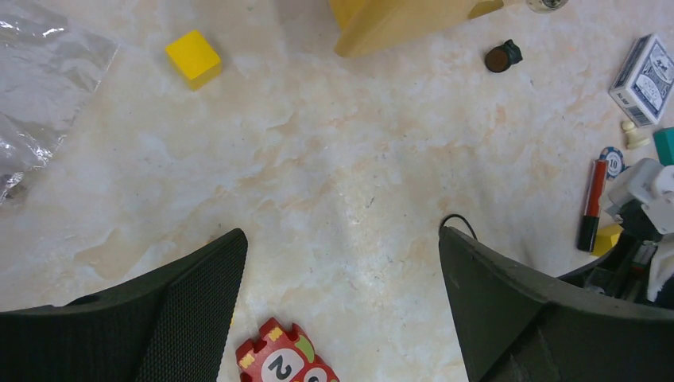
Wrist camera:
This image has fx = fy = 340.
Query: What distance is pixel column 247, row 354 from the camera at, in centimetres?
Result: around 23.4 cm
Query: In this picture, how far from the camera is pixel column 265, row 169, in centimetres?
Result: around 25.9 cm
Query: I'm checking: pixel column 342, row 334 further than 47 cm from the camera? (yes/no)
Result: no
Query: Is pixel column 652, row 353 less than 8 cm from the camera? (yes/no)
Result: yes
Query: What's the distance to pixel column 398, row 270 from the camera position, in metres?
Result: around 0.296 m
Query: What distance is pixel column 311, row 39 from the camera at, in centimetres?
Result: around 27.5 cm
